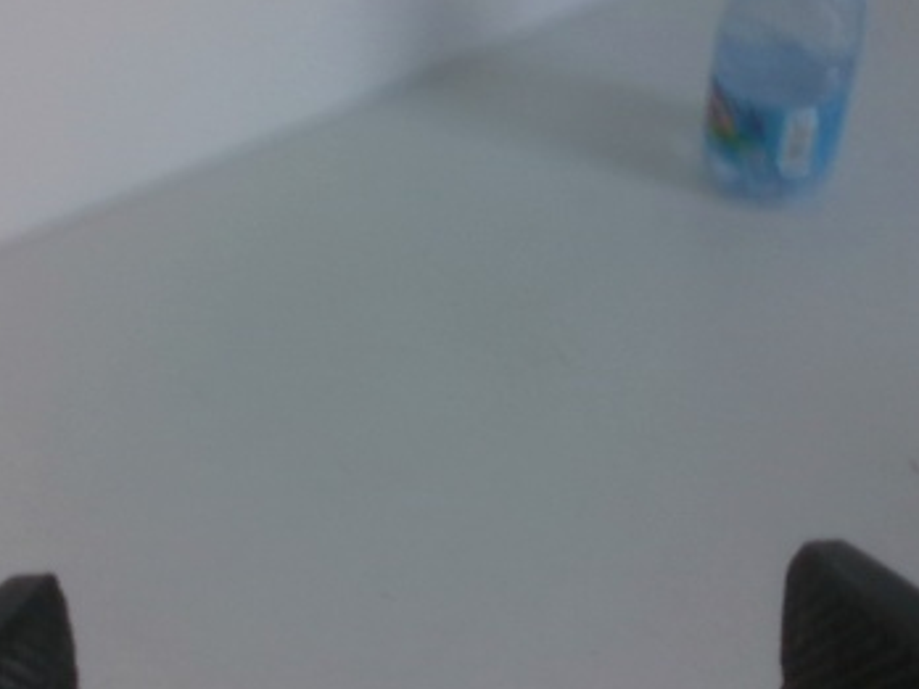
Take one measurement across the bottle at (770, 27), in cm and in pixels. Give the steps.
Real size ~ 6.1 cm
Endpoints: (721, 21), (860, 38)
Apparent size = sqrt((860 - 721)**2 + (38 - 21)**2) = 140 px
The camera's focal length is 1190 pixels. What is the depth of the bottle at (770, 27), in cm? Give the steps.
Distance from the camera = focal length * real size / apparent size = 1190 * 6.1 / 140 = 51.9 cm
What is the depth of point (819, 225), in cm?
57.8
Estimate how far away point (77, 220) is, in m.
0.62
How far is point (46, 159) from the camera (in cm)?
59.8
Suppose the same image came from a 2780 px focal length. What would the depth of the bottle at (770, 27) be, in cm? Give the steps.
Distance from the camera = focal length * real size / apparent size = 2780 * 6.1 / 140 = 121.1 cm
